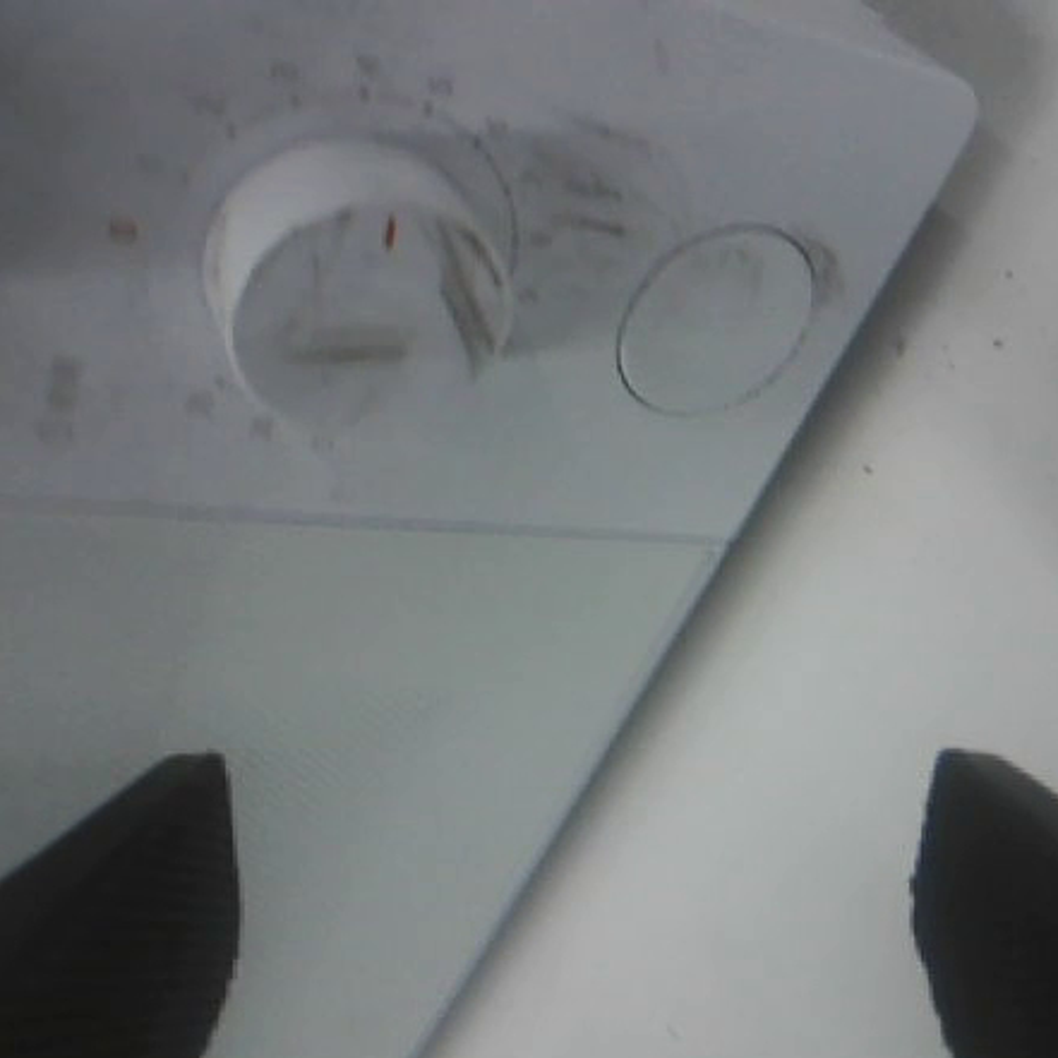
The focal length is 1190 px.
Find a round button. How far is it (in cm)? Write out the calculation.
Position in the image: (716, 317)
Edges: (679, 415), (753, 223)
Size in the image = sqrt((753 - 679)^2 + (415 - 223)^2) = 206 px
Real size ≈ 3.5 cm
Distance = focal length * real size / size in the image = 1190 * 3.5 / 206 = 20.2 cm
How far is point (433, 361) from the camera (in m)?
0.158
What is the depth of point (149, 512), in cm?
17.9
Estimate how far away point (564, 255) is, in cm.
17.4
